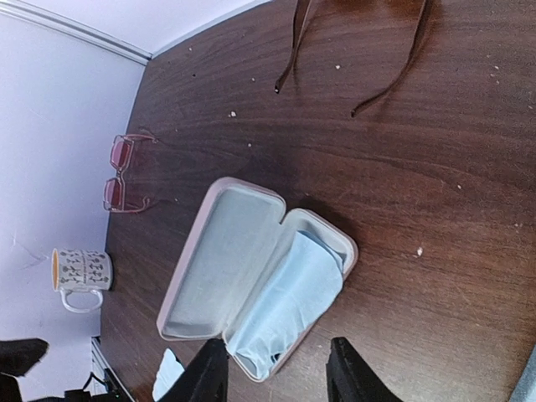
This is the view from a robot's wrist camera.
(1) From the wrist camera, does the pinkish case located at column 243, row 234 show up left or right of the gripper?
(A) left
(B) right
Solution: (A) left
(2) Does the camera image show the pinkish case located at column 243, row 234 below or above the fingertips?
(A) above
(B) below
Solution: (A) above
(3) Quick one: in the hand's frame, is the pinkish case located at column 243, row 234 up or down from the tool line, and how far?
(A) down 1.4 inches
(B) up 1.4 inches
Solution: (A) down 1.4 inches
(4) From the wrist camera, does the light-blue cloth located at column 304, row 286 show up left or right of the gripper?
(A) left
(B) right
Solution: (B) right
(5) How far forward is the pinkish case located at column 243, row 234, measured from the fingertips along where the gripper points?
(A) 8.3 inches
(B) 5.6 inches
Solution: (B) 5.6 inches
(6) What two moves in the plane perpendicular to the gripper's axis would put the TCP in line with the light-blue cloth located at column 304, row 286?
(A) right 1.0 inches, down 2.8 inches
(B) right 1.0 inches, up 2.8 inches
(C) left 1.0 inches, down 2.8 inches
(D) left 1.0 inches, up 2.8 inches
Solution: (A) right 1.0 inches, down 2.8 inches
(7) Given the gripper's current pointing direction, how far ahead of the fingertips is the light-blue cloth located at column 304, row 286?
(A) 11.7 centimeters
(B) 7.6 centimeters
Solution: (A) 11.7 centimeters
